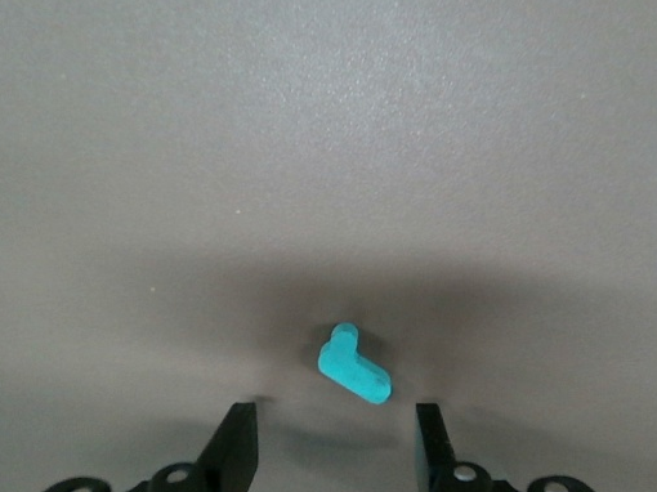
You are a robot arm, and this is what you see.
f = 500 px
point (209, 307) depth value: 167mm
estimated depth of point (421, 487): 137mm
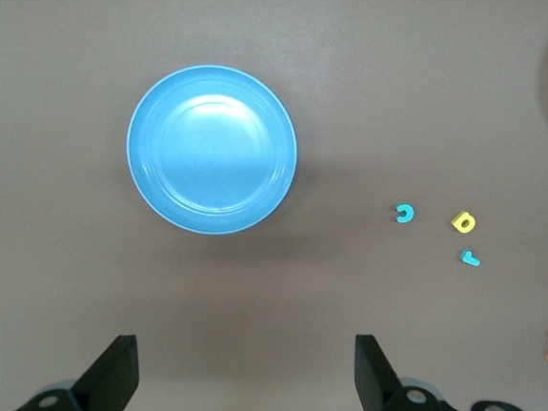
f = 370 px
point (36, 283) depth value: 496mm
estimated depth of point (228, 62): 431mm
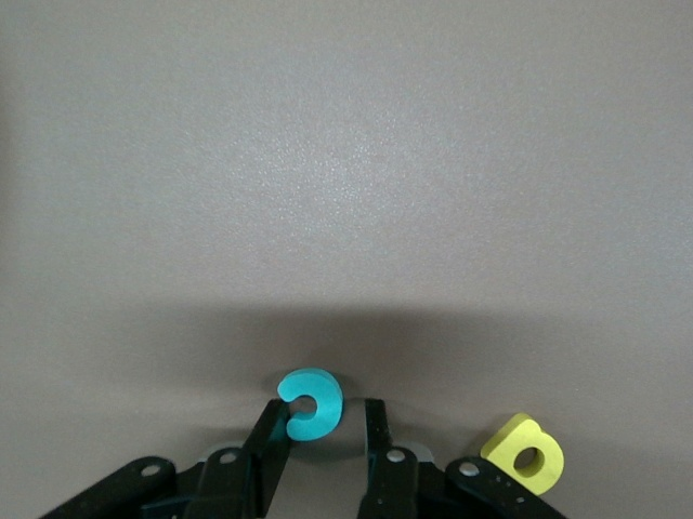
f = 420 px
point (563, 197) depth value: 156mm
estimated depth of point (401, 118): 155mm
